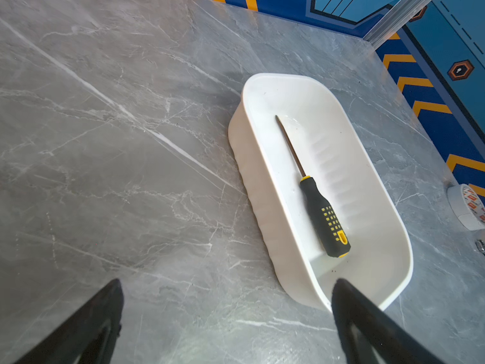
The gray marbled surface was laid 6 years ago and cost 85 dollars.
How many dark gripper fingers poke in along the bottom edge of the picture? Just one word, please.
Two
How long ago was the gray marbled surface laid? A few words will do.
6 years ago
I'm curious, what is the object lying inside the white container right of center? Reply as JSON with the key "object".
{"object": "screwdriver"}
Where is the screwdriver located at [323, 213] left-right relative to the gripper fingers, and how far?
Probably 4.5in right.
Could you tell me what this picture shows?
A white plastic bin with a black and yellow screwdriver in it sits on a gray marbled surface, with two dark gripper fingers at the bottom edge and a blue patterned panel at the upper right.
